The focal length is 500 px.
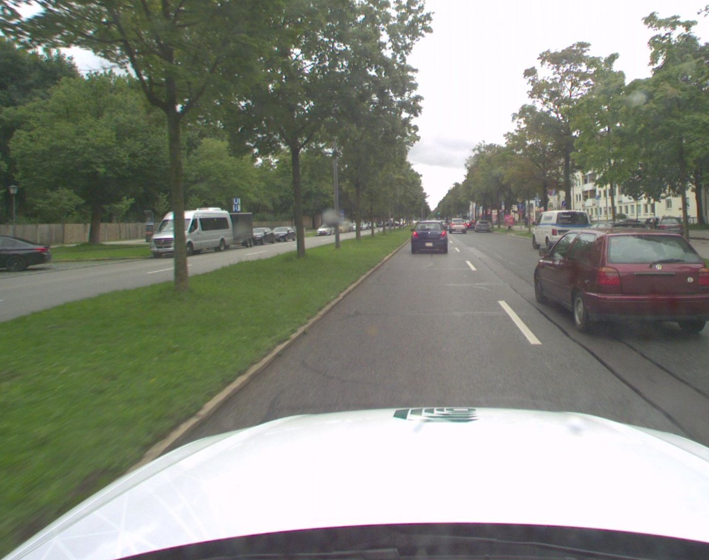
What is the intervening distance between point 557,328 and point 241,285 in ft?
22.5

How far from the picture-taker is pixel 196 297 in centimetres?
875

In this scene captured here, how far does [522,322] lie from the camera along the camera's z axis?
283 inches

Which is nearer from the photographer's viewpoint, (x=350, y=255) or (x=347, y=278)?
(x=347, y=278)

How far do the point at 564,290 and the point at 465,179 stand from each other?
2682 inches

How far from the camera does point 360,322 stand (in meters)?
7.68

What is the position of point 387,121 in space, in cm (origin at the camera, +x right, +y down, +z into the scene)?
(102, -470, 1467)

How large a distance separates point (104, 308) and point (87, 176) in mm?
30292

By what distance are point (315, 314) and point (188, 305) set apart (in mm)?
2008

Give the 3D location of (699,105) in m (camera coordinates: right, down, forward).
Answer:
(11.32, -5.59, 14.51)

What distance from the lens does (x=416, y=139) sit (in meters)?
29.0

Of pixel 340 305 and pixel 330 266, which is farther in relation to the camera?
pixel 330 266

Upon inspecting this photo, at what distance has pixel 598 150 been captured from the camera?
19744 millimetres

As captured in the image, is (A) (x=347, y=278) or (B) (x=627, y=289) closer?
(B) (x=627, y=289)

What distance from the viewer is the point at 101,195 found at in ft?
122

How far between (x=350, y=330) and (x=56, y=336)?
3.42m

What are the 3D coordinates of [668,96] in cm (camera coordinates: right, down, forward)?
(890, -507, 1263)

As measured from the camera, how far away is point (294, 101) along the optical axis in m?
12.6

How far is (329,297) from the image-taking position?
9330 millimetres

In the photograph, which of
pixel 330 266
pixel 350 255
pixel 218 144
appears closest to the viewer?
pixel 330 266

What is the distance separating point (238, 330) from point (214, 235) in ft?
90.2

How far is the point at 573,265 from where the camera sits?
6759 mm

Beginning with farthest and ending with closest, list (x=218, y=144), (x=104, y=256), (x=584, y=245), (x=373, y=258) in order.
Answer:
(x=218, y=144)
(x=104, y=256)
(x=373, y=258)
(x=584, y=245)
